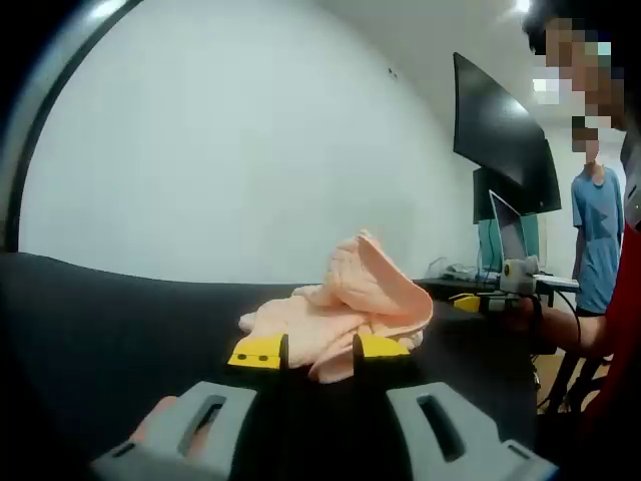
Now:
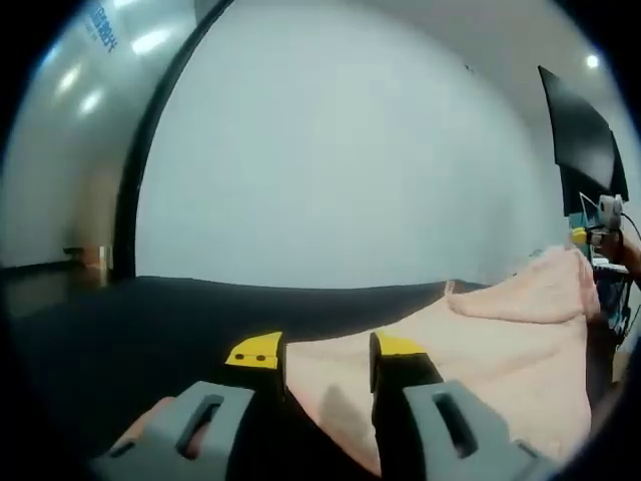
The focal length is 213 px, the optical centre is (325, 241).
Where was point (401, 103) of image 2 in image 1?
[282, 89]
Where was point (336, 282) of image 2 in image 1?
[169, 273]
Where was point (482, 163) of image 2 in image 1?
[376, 161]
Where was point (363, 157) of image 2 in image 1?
[214, 141]
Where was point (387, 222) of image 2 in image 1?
[229, 212]
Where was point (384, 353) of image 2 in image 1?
on the gripper
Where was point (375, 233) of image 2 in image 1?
[213, 224]
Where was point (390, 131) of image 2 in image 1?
[256, 116]
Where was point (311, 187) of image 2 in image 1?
[153, 171]
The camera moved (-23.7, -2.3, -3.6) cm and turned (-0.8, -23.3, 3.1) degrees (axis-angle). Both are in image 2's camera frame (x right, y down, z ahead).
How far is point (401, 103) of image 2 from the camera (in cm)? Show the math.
Match in image 1: (282, 89)
Lens distortion: too large to triangulate
Estimated depth ≈ 70.1 cm
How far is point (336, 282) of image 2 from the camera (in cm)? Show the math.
Match in image 1: (169, 273)
Lens distortion: too large to triangulate
Estimated depth ≈ 62.8 cm
